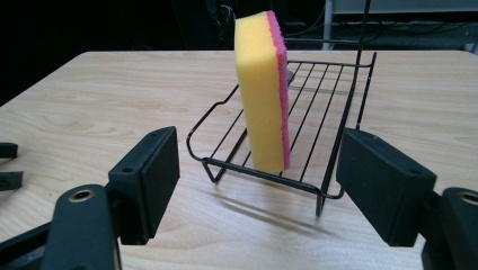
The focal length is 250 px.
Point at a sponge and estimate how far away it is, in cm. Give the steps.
Position in the image: (259, 47)
Endpoints: (241, 93), (287, 91)
Size in pixels = sqrt((287 - 241)^2 + (93 - 91)^2) = 46 px
Actual size ≈ 2.9 cm
Distance = focal length * actual size / size in pixels = 250 * 2.9 / 46 = 15.8 cm
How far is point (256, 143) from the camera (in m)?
0.19
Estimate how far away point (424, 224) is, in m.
0.07
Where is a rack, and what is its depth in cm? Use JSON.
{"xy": [322, 81], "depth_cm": 34.4}
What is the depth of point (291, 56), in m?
0.41
